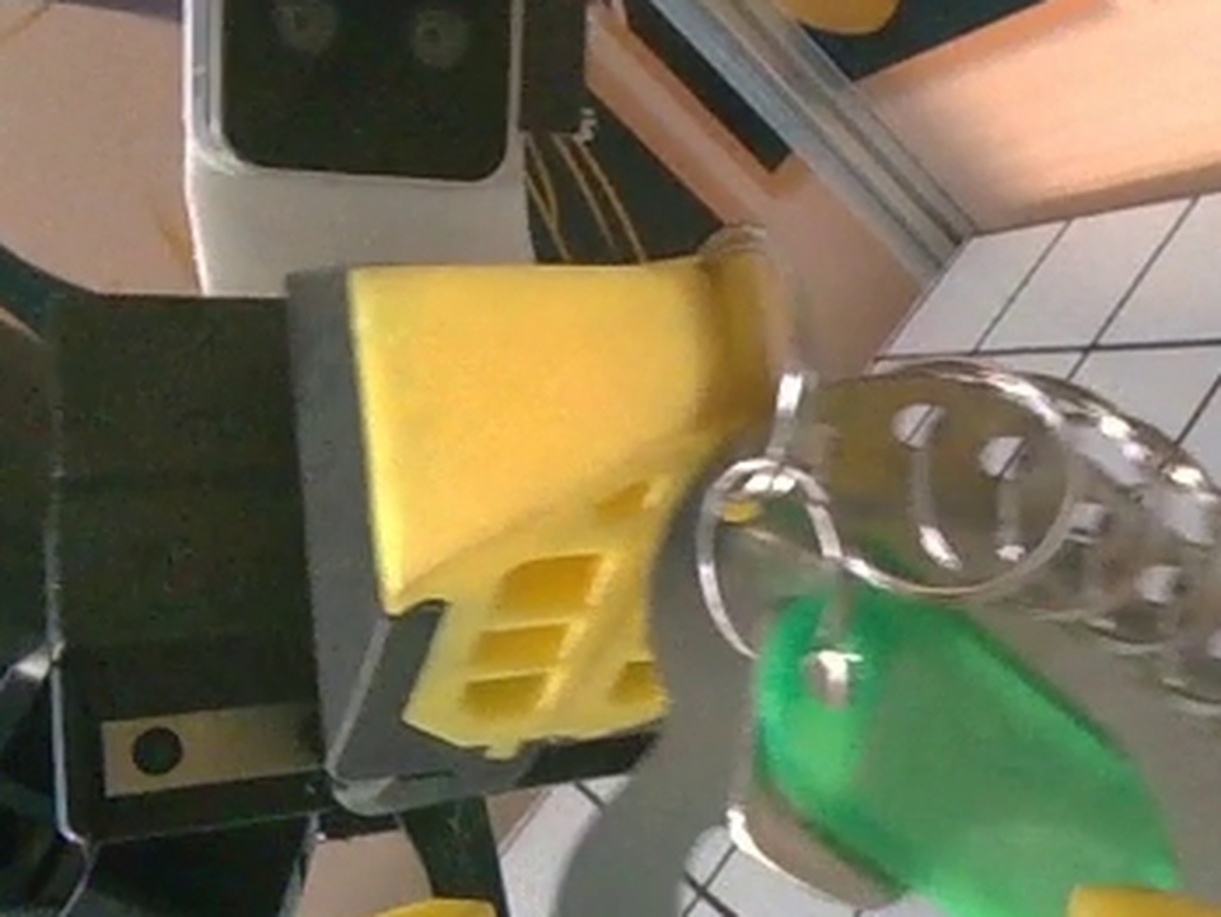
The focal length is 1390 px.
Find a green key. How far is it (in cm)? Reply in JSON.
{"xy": [956, 775], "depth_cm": 11.2}
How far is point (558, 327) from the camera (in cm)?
12.2
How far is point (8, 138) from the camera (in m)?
0.69
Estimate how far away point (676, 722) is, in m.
0.12
